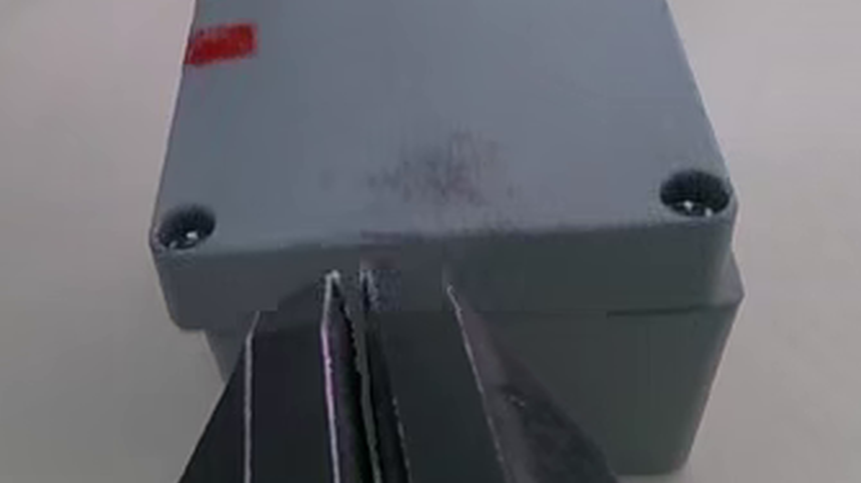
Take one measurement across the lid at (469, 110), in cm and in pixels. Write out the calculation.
Physical size ≈ 6.5 cm
Edge pixels: (175, 124), (699, 100)
Size in the image = √((699 − 175)² + (124 − 100)²) = 525 px
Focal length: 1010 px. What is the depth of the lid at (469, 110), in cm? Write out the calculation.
Distance = focal length × physical size ÷ size in the image = 1010 × 6.5 ÷ 525 = 12.5 cm
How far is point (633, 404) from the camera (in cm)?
13.0
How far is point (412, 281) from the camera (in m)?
0.112
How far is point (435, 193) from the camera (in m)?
0.117
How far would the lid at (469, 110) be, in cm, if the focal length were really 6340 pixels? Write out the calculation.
Distance = focal length × physical size ÷ size in the image = 6340 × 6.5 ÷ 525 = 78.5 cm
